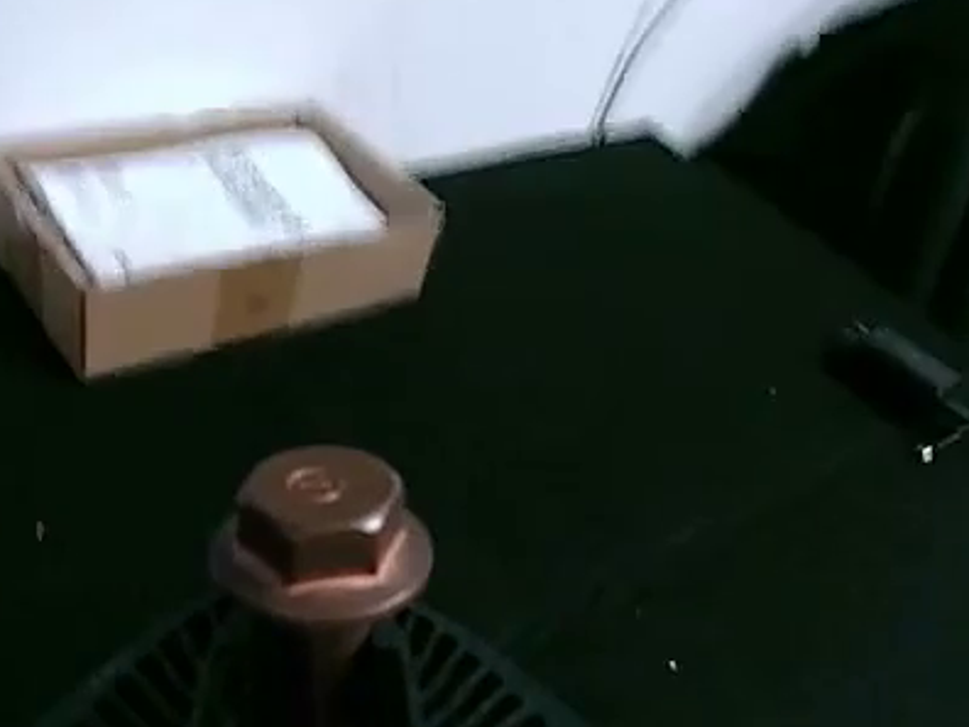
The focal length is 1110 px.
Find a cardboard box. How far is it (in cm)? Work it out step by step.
Pixel: (152, 319)
Edge pixels: (0, 264), (439, 206)
Apparent span = √((439 - 0)² + (264 - 206)²) = 443 px
True span ≈ 18.8 cm
Depth = focal length × true span / apparent span = 1110 × 18.8 / 443 = 47.1 cm
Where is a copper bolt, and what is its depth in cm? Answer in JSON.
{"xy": [321, 549], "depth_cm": 11.3}
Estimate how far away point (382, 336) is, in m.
0.496
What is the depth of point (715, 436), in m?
0.505
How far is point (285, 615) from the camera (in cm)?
11.3
